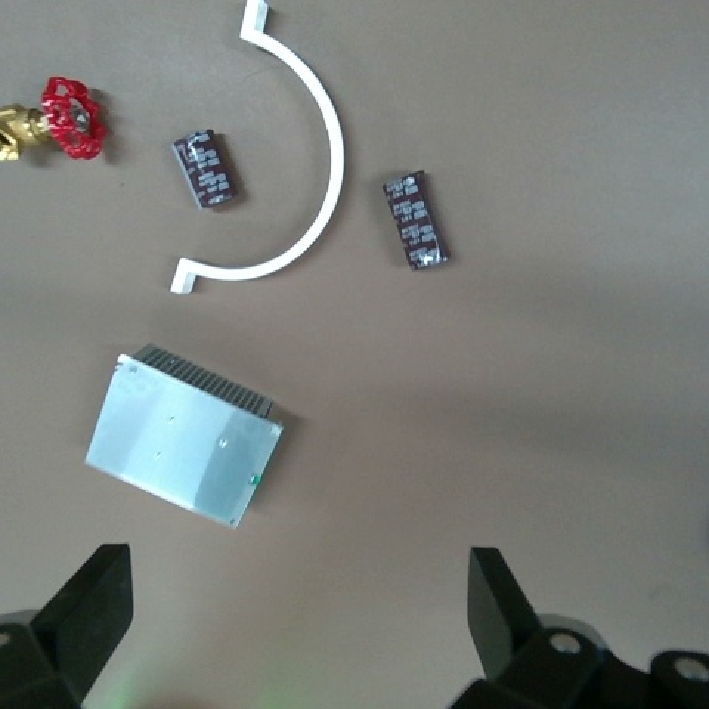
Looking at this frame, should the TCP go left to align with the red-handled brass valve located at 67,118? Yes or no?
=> yes
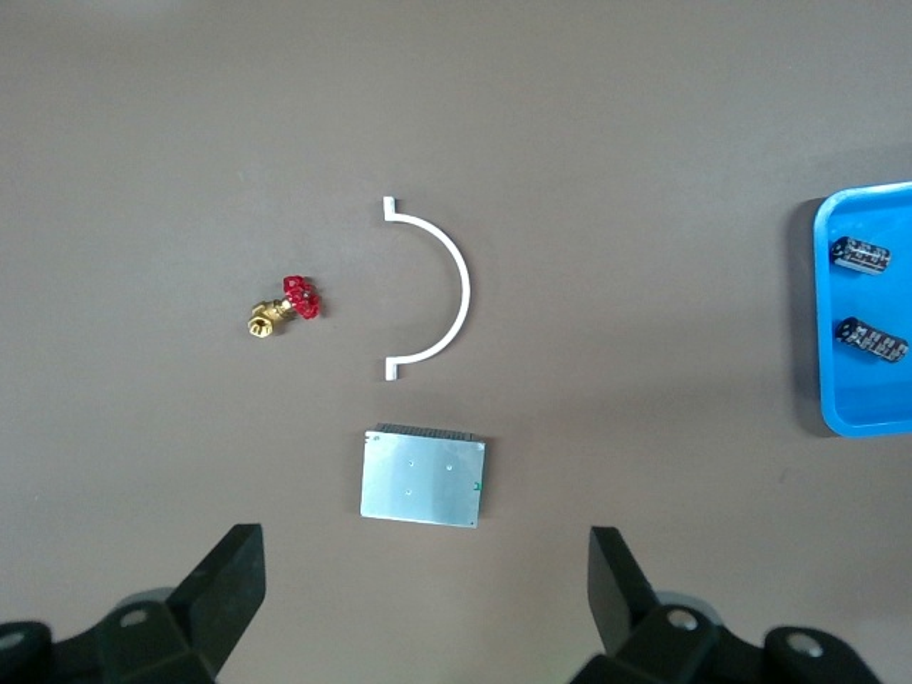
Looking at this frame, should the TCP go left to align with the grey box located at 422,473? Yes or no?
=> yes
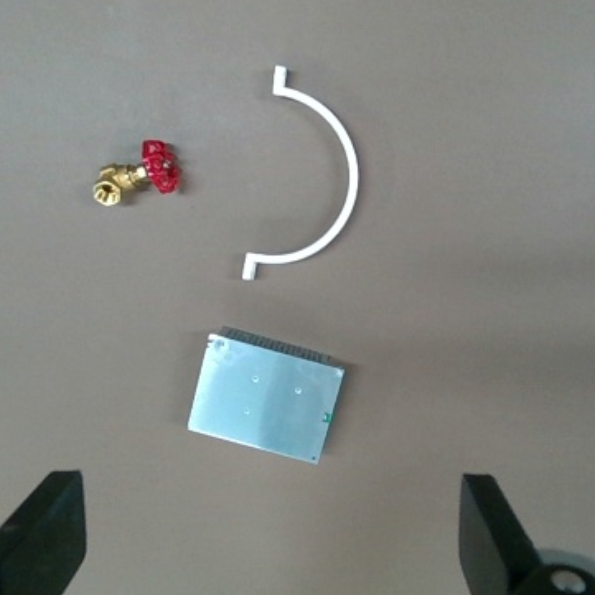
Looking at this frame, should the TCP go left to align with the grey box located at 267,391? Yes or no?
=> yes
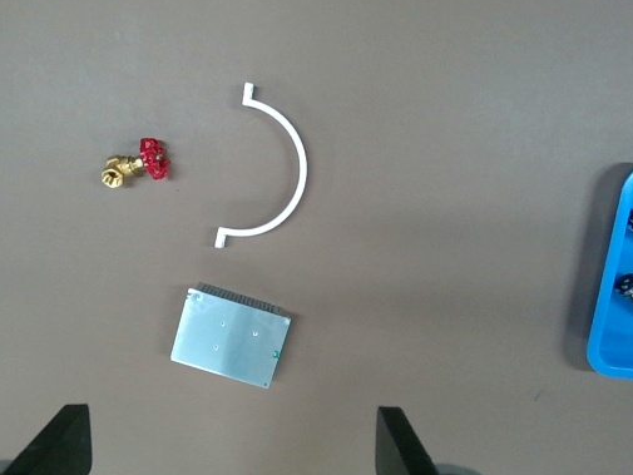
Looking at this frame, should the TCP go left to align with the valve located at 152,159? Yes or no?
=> yes
